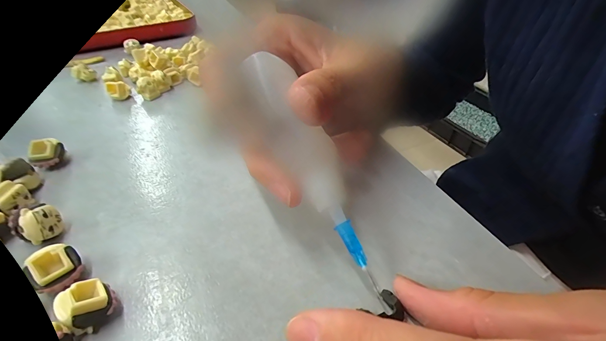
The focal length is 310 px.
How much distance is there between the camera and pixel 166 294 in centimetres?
11.7

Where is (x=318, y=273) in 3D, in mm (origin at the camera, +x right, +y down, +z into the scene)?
(6, 42, 125)

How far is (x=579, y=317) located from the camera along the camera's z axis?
0.081 m

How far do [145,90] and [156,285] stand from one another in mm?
163

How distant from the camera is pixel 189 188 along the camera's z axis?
16.2 centimetres

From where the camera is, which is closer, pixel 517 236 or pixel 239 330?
pixel 239 330

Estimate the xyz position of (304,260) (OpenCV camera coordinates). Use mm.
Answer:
(1, 38, 130)

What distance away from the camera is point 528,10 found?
7.73 inches

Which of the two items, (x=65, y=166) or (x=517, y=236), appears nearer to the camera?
(x=65, y=166)

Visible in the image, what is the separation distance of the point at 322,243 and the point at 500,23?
0.201 m

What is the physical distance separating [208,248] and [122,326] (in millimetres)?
40

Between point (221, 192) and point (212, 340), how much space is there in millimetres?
73

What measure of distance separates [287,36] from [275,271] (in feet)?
0.350

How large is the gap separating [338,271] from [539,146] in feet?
0.601

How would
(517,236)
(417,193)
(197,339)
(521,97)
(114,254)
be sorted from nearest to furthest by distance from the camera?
(197,339), (114,254), (417,193), (521,97), (517,236)

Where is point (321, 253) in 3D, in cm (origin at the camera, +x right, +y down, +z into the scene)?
(0.8, 3.6, 13.2)

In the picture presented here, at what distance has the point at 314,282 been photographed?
0.122m

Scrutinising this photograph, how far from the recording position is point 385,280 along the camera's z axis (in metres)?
0.122

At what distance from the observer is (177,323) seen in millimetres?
109

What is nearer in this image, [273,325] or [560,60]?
[273,325]

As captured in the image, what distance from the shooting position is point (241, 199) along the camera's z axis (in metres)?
0.156

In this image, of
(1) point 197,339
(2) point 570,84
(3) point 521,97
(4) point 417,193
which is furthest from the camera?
(3) point 521,97

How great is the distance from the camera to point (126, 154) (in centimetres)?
18.2
